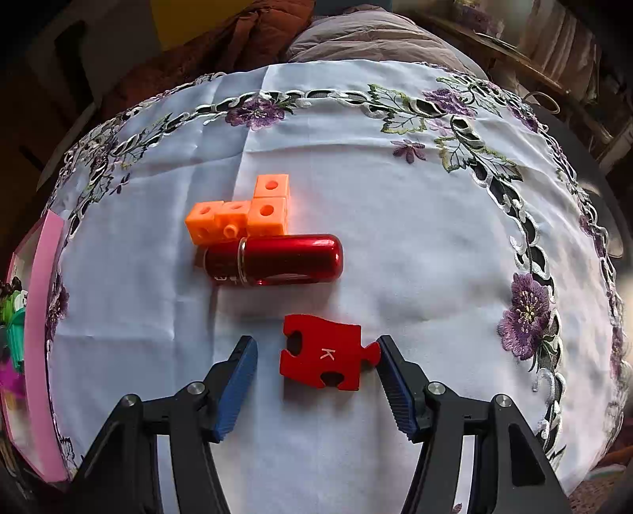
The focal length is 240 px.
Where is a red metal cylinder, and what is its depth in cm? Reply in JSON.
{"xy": [313, 257], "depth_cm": 11.6}
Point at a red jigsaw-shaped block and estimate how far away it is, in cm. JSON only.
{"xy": [330, 346], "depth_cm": 10.4}
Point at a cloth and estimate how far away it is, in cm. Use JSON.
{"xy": [442, 188], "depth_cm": 15.1}
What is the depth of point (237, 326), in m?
0.126
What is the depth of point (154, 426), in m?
0.057
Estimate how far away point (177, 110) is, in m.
0.210
